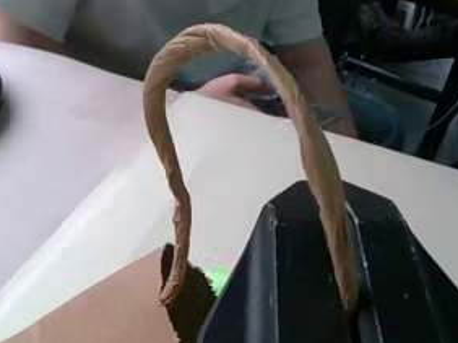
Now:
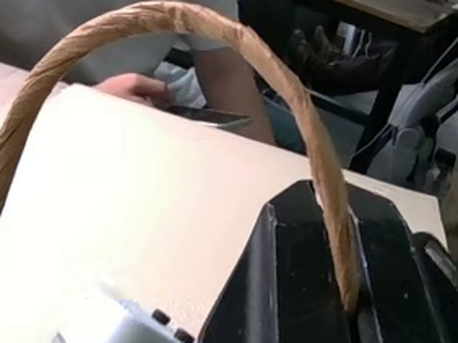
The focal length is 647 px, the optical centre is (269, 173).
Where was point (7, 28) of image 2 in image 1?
[113, 37]
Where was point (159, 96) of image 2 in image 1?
[258, 92]
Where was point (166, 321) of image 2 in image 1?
hidden
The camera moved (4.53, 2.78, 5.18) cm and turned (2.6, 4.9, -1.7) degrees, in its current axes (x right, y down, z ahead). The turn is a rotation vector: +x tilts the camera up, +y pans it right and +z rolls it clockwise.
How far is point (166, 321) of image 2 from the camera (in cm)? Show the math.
Match in image 1: hidden, so can't triangulate
Depth: about 17.7 cm
